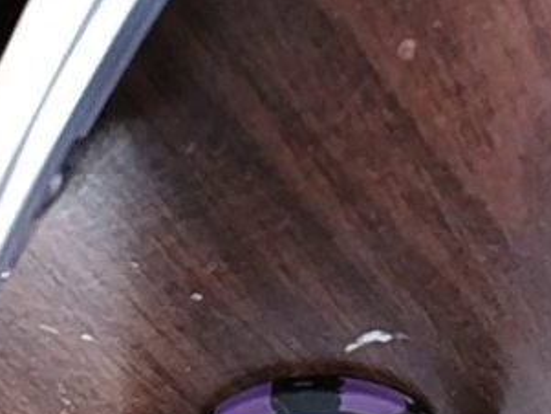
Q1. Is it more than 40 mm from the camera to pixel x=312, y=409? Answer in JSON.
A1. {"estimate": true}

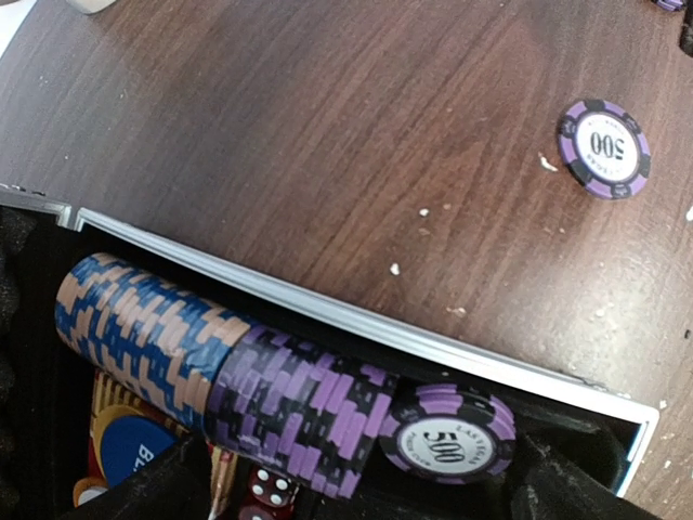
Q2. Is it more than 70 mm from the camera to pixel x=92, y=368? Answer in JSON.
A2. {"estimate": true}

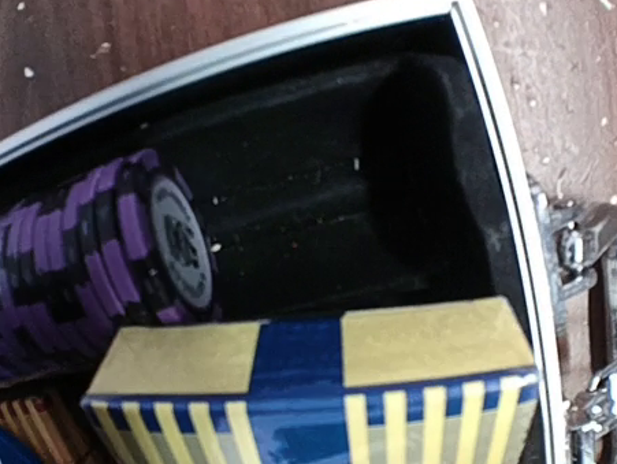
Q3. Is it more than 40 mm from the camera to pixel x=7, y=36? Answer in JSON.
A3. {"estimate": true}

